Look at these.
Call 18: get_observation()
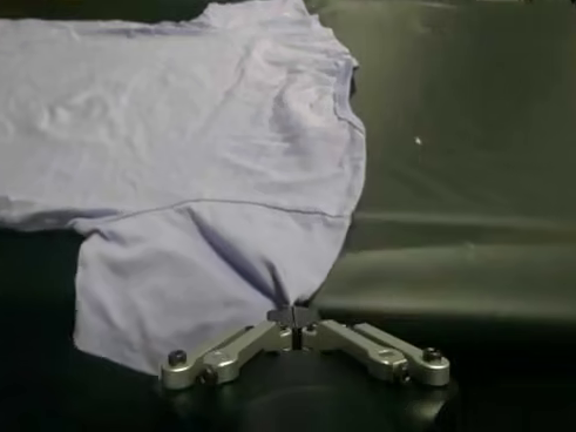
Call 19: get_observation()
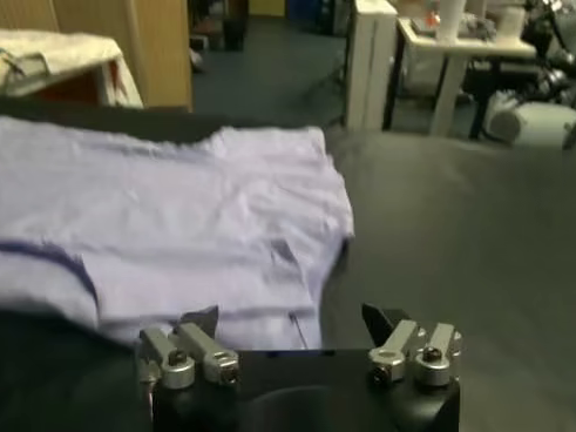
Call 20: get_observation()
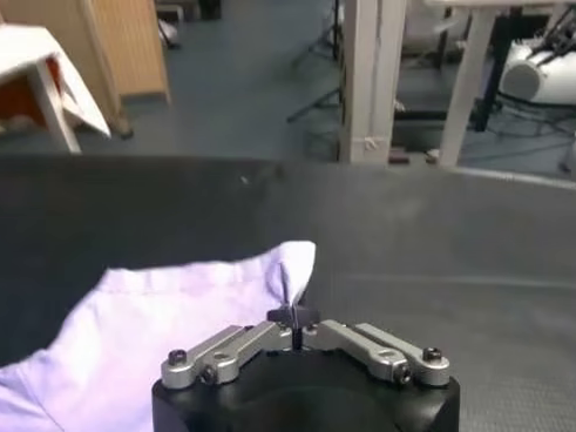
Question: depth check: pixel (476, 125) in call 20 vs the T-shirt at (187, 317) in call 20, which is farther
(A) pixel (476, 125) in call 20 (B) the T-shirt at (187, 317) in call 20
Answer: A

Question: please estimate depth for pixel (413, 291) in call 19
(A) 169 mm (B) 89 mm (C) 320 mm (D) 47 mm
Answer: C

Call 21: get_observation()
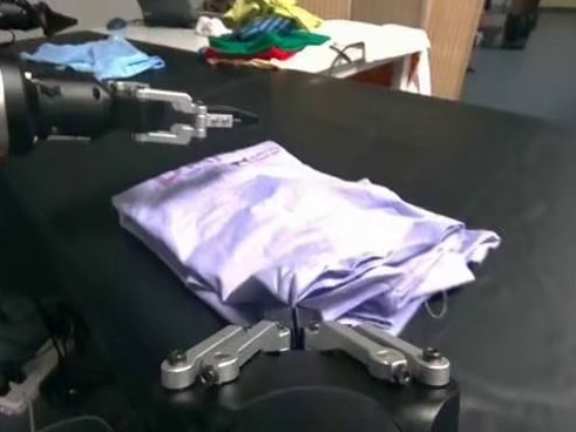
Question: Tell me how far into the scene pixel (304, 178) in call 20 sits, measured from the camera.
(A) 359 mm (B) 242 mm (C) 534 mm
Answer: A

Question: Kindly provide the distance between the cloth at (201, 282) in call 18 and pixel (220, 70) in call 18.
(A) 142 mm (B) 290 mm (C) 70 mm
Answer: B

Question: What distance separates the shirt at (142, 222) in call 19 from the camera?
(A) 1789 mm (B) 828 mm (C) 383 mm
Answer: C

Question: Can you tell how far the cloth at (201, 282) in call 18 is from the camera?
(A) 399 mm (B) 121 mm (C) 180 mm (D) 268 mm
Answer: D

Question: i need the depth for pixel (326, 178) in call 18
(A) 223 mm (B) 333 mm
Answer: B

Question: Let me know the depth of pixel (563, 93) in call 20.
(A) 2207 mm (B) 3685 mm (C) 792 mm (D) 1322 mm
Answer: A

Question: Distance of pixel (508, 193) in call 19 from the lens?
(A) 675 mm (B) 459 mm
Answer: B

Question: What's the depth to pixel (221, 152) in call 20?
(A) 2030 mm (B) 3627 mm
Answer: A

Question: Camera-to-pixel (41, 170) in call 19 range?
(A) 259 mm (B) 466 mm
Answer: B

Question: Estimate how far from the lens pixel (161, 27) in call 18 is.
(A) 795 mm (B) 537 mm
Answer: B

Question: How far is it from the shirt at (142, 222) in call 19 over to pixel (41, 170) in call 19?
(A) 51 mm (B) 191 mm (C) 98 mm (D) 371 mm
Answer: B

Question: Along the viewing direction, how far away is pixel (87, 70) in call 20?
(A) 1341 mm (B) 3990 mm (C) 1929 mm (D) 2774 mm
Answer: C

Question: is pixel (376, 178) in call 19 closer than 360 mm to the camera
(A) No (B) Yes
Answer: A

